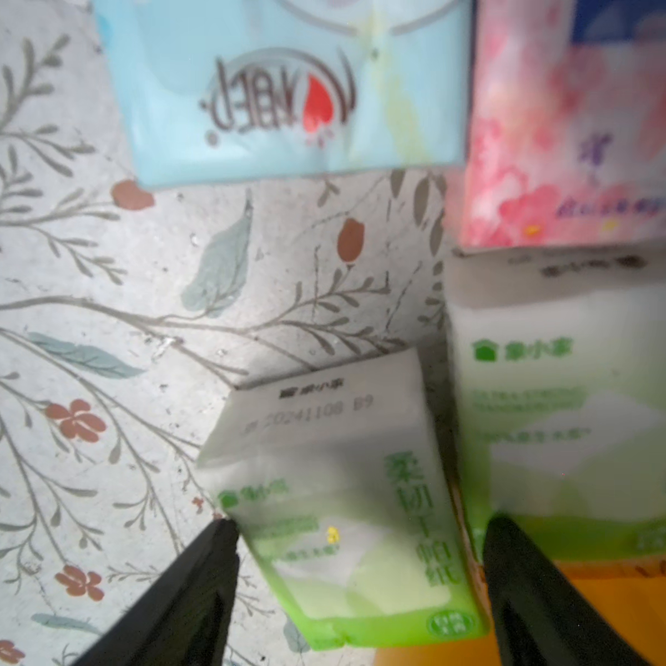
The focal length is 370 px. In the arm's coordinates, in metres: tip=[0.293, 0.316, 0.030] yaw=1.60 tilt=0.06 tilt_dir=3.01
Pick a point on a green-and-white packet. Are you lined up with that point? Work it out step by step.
Green-and-white packet: pixel (346, 520)
Going straight down, the gripper lands at: (369, 538)
Offset right in the picture ~ -0.006 m
Offset up in the picture ~ 0.012 m
Picture right, in the arm's axes = (cos(yaw), sin(yaw)) = (cos(1.60), sin(1.60)) = (-0.029, 1.000)
Picture up, in the arm's axes = (-sin(yaw), cos(yaw)) = (-1.000, -0.029)
Move = offset right * picture right + offset up * picture up = -0.006 * (-0.029, 1.000) + 0.012 * (-1.000, -0.029) = (-0.012, -0.006) m
New position = tip + move = (0.293, 0.316) + (-0.012, -0.006) = (0.281, 0.310) m
Distance to move = sqrt((-0.012)**2 + (-0.006)**2) = 0.013 m
Lined up (within 0.02 m)? 0.013 < 0.02, so yes
